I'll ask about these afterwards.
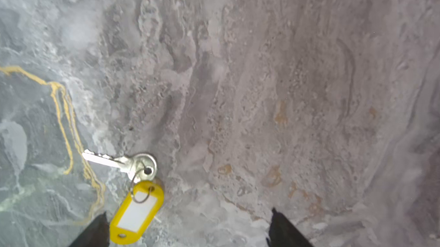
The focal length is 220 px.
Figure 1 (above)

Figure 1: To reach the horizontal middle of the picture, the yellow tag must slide right.
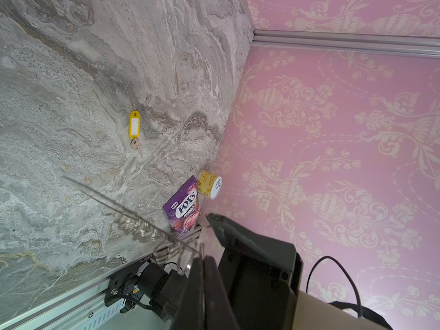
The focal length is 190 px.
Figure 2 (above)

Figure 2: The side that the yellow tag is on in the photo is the left.
